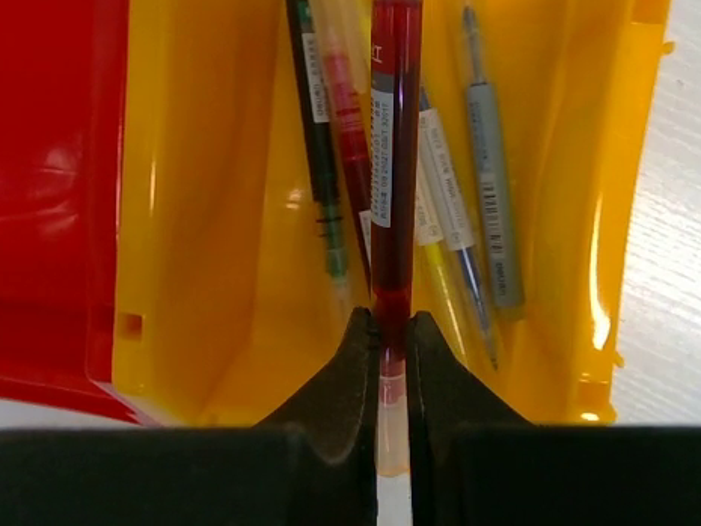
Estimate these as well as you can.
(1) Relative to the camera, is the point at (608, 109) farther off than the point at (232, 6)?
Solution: no
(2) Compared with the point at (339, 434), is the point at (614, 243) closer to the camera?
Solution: no
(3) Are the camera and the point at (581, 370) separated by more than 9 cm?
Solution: yes
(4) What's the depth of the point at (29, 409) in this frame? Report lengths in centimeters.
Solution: 25.9
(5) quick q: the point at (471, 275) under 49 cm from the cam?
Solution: yes
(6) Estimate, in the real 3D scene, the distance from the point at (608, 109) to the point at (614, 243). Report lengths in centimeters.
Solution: 3.0
